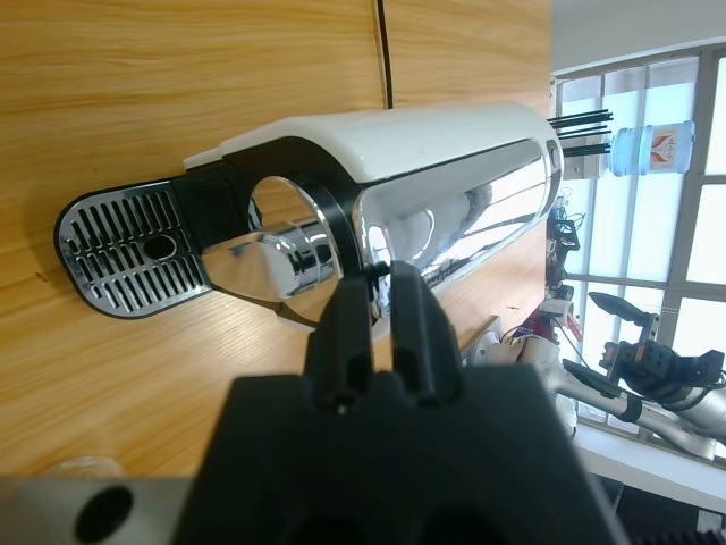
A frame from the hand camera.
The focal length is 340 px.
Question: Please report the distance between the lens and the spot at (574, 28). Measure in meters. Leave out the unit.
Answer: 1.64

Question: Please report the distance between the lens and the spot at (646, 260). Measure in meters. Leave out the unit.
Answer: 2.02

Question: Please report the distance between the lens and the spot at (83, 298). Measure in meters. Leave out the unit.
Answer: 0.21

